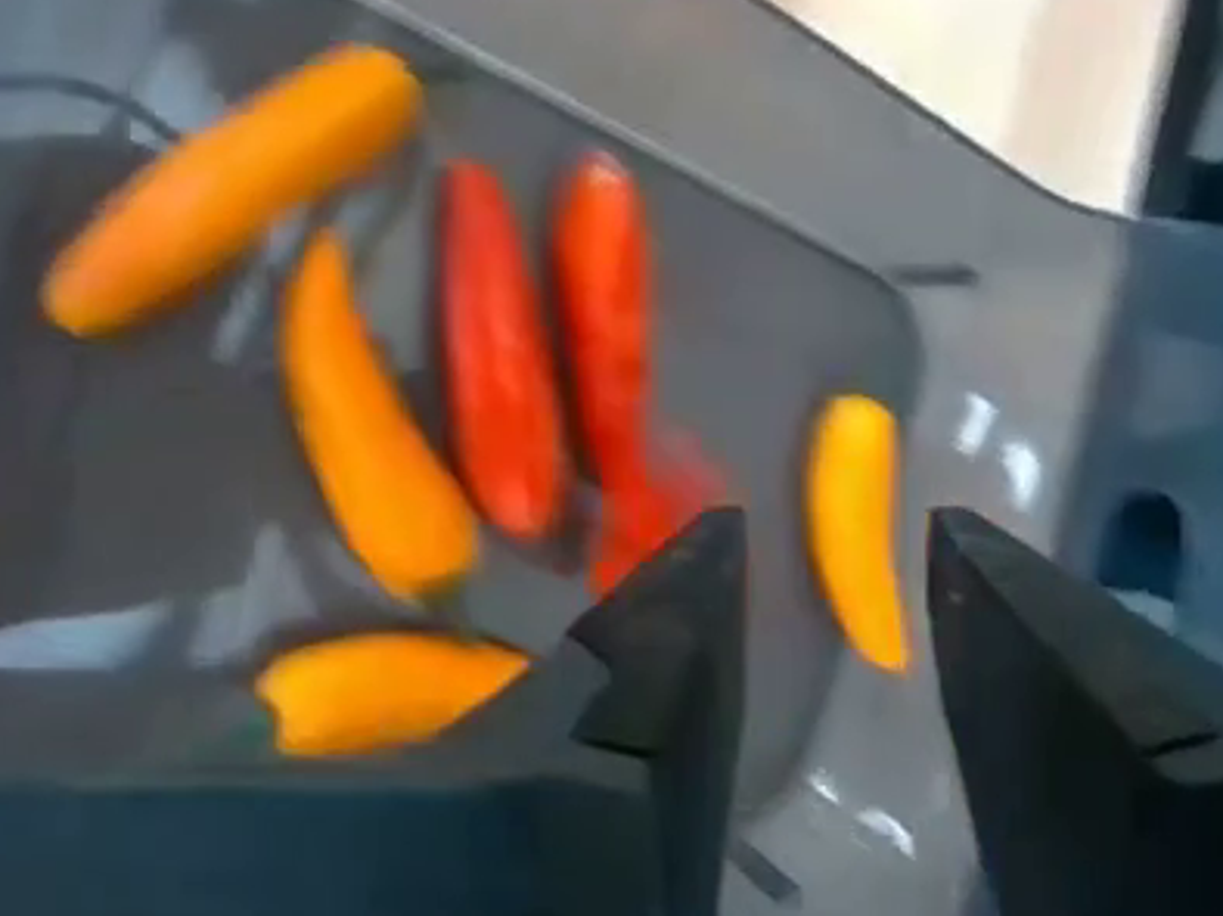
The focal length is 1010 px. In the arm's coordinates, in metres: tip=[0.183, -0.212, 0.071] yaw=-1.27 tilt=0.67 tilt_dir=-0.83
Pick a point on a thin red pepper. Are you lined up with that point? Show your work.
Thin red pepper: pixel (507, 423)
Spot straight below the gripper: (571, 472)
Error right in the image ~ -0.012 m
Error up in the image ~ 0.009 m
Image right, in the arm's axes = (cos(yaw), sin(yaw)) = (cos(-1.27), sin(-1.27)) = (0.296, -0.955)
Image up, in the arm's axes = (-sin(yaw), cos(yaw)) = (0.955, 0.296)
Move = error right * image right + error up * image up = -0.012 * (0.296, -0.955) + 0.009 * (0.955, 0.296) = (0.005, 0.014) m
Target = tip + move = (0.183, -0.212) + (0.005, 0.014) = (0.188, -0.198) m
Distance to move = sqrt(0.005**2 + 0.014**2) = 0.015 m
Lined up (within 0.02 m)? 0.015 < 0.02, so yes
